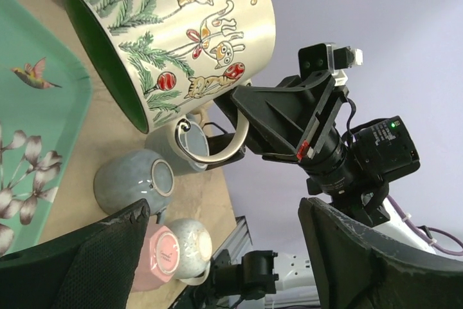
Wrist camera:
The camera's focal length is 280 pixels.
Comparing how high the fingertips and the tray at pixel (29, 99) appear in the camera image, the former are lower.
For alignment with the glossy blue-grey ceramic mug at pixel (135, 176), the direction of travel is left.
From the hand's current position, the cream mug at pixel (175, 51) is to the left.
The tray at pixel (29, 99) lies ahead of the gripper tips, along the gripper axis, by 17.9 cm.
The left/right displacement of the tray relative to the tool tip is 23.9 cm left.
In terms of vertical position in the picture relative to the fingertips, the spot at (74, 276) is further down.
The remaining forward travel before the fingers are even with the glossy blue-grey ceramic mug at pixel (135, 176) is 13.7 cm.
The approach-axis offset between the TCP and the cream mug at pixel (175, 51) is 7.2 cm.
